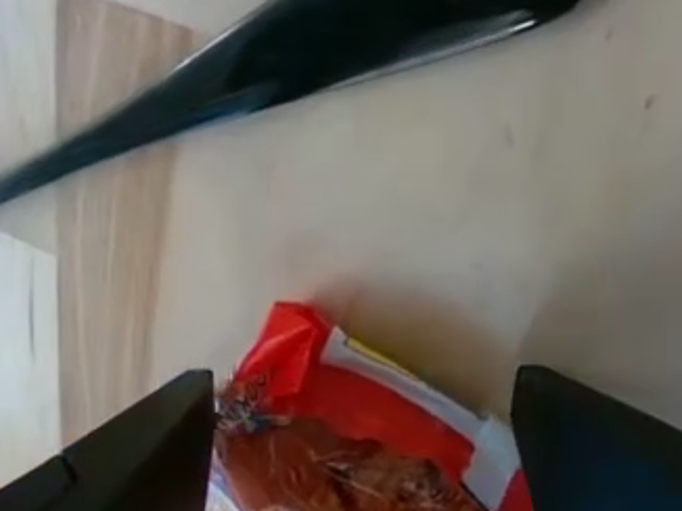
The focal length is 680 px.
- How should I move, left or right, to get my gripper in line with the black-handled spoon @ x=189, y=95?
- Left, I think.
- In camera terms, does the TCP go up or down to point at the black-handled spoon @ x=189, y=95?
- Should be up.
